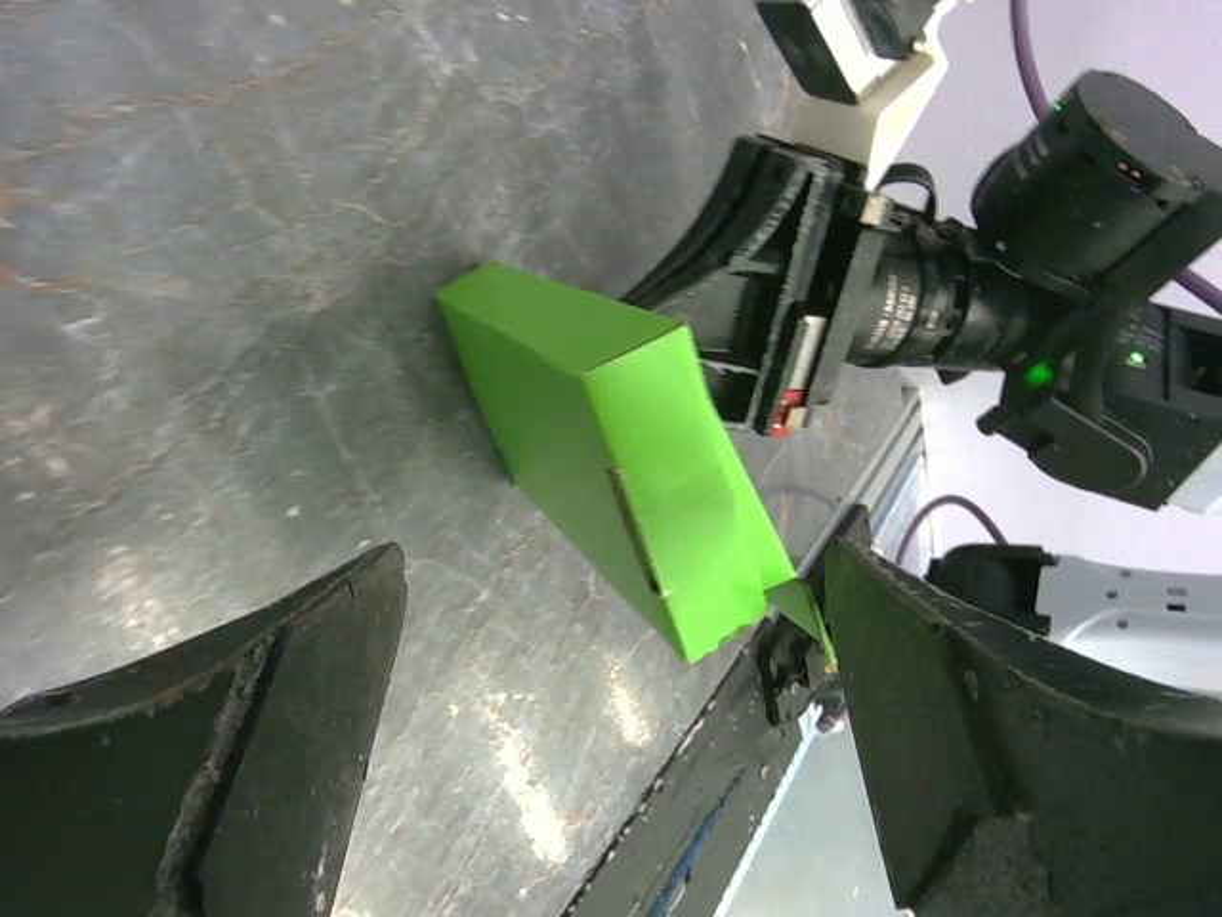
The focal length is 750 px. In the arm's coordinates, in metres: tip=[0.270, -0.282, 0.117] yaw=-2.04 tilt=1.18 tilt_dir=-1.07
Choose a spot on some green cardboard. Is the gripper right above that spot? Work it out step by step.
Green cardboard: pixel (587, 383)
Spot straight below the gripper: (307, 530)
Offset right in the image ≈ -0.004 m
Offset up in the image ≈ 0.035 m
Image right, in the arm's axes = (cos(yaw), sin(yaw)) = (cos(-2.04), sin(-2.04)) = (-0.452, -0.892)
Image up, in the arm's axes = (-sin(yaw), cos(yaw)) = (0.892, -0.452)
Move = offset right × image right + offset up × image up = -0.004 × (-0.452, -0.892) + 0.035 × (0.892, -0.452) = (0.033, -0.012) m
New position = tip + move = (0.270, -0.282) + (0.033, -0.012) = (0.303, -0.294) m
Distance to move = √(0.033² + (-0.012)²) = 0.035 m
Lined up (within 0.02 m)? 0.035 ≥ 0.02, so no
